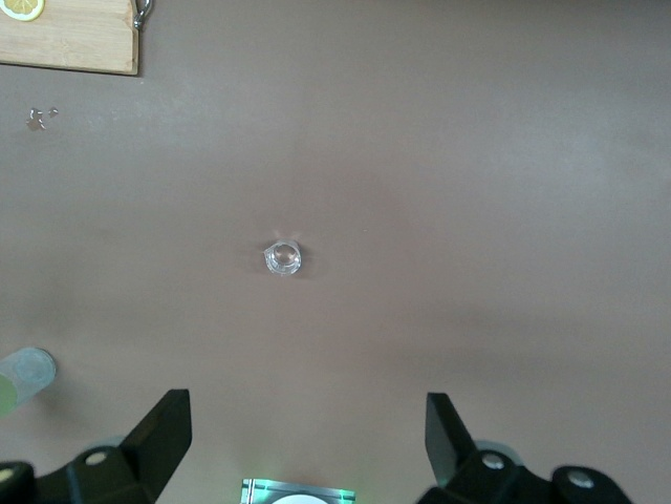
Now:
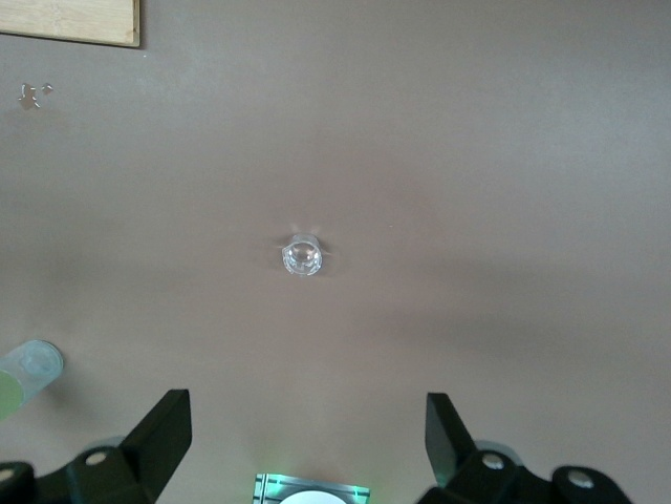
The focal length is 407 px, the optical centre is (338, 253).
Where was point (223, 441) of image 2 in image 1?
[211, 446]
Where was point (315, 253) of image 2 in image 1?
[295, 256]
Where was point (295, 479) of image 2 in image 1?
[281, 484]
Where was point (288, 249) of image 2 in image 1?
[271, 251]
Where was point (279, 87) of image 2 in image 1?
[261, 108]
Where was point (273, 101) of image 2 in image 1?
[256, 120]
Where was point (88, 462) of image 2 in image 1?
on the gripper
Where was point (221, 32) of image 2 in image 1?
[210, 61]
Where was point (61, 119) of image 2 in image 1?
[64, 138]
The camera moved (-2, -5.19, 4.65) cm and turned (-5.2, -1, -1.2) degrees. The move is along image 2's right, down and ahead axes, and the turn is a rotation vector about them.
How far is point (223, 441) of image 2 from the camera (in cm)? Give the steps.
Match in image 1: (211, 446)
Lens distortion: small
Corrected for the turn = (211, 446) rotated by (5.2, 1, 1.2) degrees = (220, 399)
Parallax in y = 399 − 441 = -42 px
Pixels from centre = 399 − 253 = 146 px
Depth = (focal length × move down − pixels from centre × move ahead) ÷ parallax = (407 × (-5.19) − 146 × 4.65) ÷ (-42) = (-2112.33 − 678.9) ÷ (-42) = -2791.23 ÷ (-42) = 66.5 cm
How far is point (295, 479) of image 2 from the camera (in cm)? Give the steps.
Match in image 1: (281, 484)
Lens distortion: small
Corrected for the turn = (281, 484) rotated by (5.2, 1, 1.2) degrees = (286, 436)
Parallax in y = 436 − 479 = -43 px
Pixels from centre = 436 − 253 = 183 px
Depth = (focal length × move down − pixels from centre × move ahead) ÷ parallax = (407 × (-5.19) − 183 × 4.65) ÷ (-43) = (-2112.33 − 850.95) ÷ (-43) = -2963.28 ÷ (-43) = 68.9 cm
